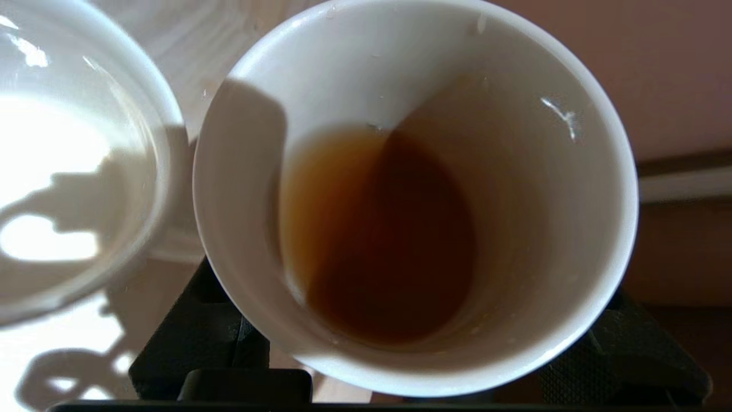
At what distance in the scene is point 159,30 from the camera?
0.21 meters

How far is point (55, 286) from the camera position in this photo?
15.8 cm

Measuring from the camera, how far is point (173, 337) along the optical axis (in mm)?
70

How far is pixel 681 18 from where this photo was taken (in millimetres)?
294

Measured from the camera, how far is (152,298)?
0.18 m

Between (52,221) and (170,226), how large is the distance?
4.8 cm

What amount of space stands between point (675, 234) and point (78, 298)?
1.911ft

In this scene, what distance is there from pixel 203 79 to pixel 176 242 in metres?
0.10

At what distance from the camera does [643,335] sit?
0.07 meters

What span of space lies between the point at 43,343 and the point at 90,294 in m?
0.02

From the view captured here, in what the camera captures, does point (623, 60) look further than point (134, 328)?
Yes

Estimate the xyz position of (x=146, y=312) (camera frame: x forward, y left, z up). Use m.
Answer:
(0.180, 0.109, -0.052)

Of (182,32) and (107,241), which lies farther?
(182,32)

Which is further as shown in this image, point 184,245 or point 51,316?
point 184,245

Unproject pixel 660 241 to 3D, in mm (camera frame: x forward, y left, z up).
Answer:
(462, -374, -45)

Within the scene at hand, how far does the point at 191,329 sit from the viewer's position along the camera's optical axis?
0.235ft

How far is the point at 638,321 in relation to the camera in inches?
2.91
